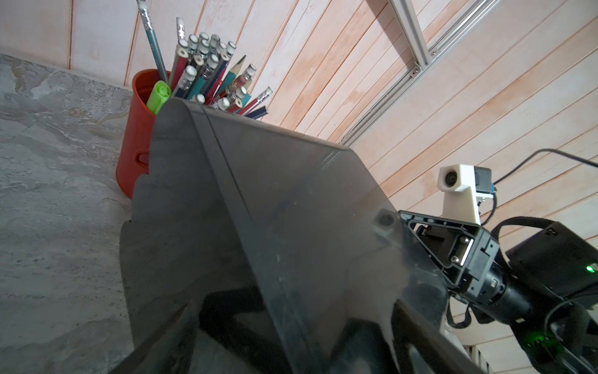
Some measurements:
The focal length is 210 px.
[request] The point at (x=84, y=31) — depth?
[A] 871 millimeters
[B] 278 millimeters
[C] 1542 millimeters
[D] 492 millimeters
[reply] B
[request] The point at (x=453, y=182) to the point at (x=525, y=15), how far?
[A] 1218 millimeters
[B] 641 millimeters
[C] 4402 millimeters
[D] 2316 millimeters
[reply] B
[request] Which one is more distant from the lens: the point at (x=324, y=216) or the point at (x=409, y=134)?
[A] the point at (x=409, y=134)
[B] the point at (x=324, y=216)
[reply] A
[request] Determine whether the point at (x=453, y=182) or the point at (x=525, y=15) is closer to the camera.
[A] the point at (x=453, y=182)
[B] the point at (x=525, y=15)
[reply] A
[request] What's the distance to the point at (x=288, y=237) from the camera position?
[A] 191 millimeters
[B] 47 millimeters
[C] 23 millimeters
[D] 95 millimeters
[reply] D
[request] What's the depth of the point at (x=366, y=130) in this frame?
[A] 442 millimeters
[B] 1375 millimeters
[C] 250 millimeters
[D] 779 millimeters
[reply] D
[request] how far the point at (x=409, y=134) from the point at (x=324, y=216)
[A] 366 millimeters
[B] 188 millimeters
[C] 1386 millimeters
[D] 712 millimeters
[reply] D
